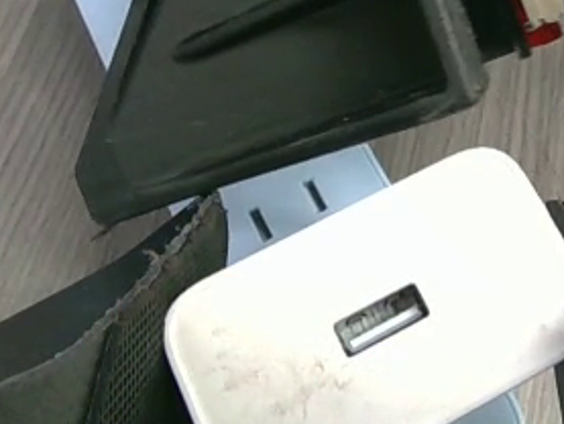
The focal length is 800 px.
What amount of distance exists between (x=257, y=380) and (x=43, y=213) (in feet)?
0.45

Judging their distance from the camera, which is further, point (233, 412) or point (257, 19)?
point (257, 19)

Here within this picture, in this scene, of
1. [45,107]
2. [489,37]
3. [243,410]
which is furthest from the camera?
[45,107]

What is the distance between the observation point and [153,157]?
0.473 feet

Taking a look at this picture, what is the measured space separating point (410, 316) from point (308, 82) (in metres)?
0.04

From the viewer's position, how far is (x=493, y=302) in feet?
0.33

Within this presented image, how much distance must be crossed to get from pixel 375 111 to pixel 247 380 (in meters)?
0.05

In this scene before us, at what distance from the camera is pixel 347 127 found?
4.95 inches

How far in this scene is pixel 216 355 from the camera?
0.339 feet

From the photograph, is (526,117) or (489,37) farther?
(526,117)

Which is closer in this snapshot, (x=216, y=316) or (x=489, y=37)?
(x=216, y=316)

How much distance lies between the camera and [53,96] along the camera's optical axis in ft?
0.77

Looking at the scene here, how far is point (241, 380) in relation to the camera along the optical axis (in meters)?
0.10

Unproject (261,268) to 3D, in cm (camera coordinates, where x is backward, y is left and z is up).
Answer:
(-10.5, 0.2, -0.7)

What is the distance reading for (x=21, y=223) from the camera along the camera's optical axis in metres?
0.22

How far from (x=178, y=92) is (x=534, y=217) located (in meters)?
0.07

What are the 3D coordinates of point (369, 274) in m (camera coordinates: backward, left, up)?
(-0.103, -0.011, -0.008)

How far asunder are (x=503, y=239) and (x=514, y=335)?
0.01m

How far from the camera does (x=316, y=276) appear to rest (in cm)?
10.4

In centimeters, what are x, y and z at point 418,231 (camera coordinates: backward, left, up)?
(-10.4, -1.8, -0.3)

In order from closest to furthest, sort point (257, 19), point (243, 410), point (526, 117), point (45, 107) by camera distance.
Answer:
point (243, 410) → point (257, 19) → point (45, 107) → point (526, 117)

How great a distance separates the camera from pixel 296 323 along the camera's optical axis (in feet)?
0.34

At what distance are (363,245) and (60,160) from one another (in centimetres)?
14.5
